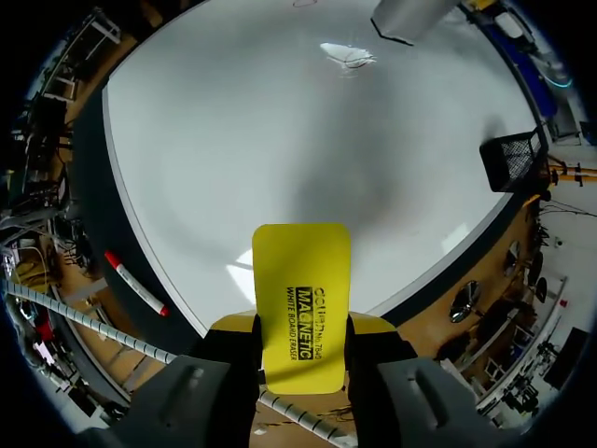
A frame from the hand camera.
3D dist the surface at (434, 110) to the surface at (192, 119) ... 28.7 cm.
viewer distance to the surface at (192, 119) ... 17.0 cm.
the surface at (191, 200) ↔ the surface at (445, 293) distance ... 34.8 cm.
